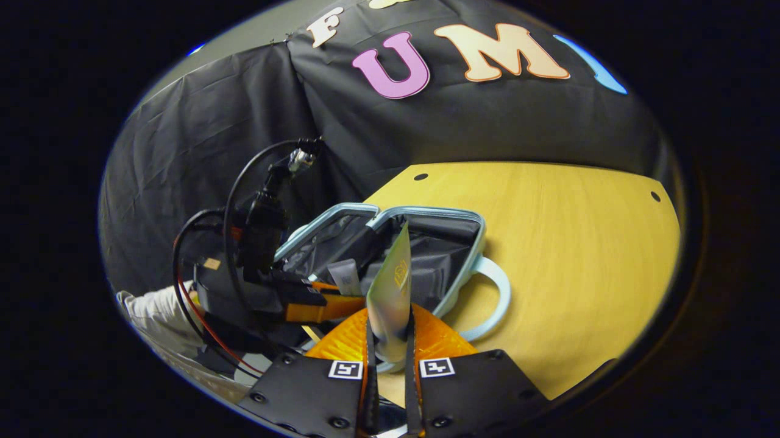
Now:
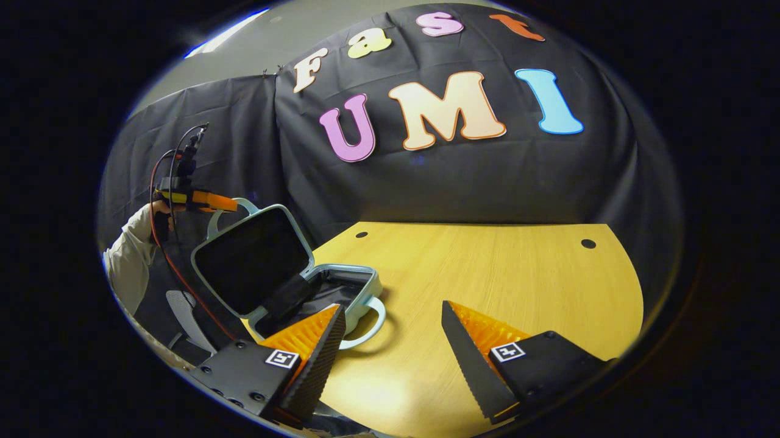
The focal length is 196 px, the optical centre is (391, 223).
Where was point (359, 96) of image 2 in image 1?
[400, 34]
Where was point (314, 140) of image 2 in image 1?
[348, 84]
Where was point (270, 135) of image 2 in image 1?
[293, 90]
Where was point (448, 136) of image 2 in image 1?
[515, 71]
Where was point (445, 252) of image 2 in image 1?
[533, 192]
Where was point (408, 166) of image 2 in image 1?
[470, 100]
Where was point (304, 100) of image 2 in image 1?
[329, 51]
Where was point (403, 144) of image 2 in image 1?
[465, 75]
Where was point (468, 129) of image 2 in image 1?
[534, 67]
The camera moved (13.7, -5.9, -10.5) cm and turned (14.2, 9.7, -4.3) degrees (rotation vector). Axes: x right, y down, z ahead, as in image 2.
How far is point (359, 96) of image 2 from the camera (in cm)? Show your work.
Same point in image 1: (400, 34)
Lens distortion: too large to triangulate
Depth by eye ≈ 62.7 cm
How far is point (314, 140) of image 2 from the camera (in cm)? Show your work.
Same point in image 1: (348, 84)
Lens distortion: too large to triangulate
Depth by eye ≈ 83.4 cm
